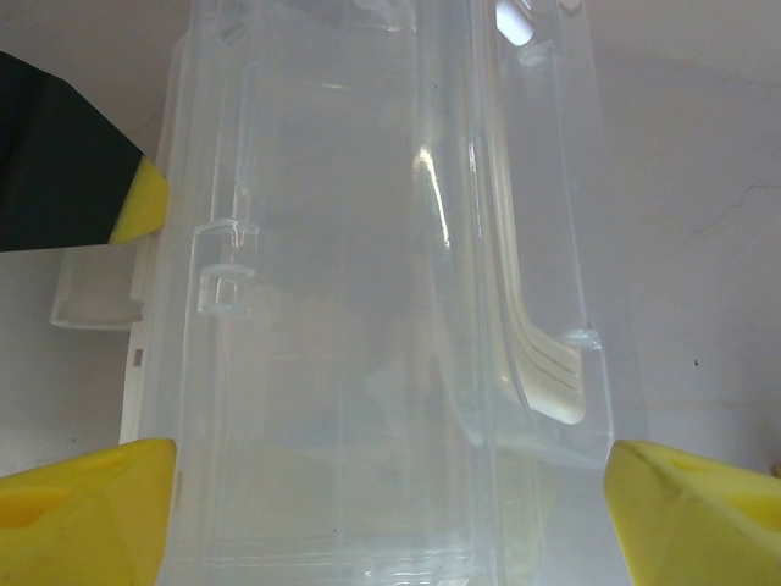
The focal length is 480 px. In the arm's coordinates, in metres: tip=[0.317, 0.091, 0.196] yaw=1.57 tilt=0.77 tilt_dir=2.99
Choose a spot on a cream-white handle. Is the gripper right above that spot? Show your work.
Cream-white handle: at (543, 355)
Where the gripper would land: (346, 445)
Gap right in the image ≈ 0.116 m
Gap up in the image ≈ 0.052 m
Image right, in the arm's axes = (cos(yaw), sin(yaw)) = (cos(1.57), sin(1.57)) = (0.001, 1.000)
Image up, in the arm's axes = (-sin(yaw), cos(yaw)) = (-1.000, 0.001)
Move = gap right × image right + gap up × image up = 0.116 × (0.001, 1.000) + 0.052 × (-1.000, 0.001) = (-0.052, 0.116) m
Target = tip + move = (0.317, 0.091) + (-0.052, 0.116) = (0.265, 0.207) m
Length of the move = √((-0.052)² + 0.116²) = 0.127 m
Lined up (within 0.02 m)? 0.127 ≥ 0.02, so no
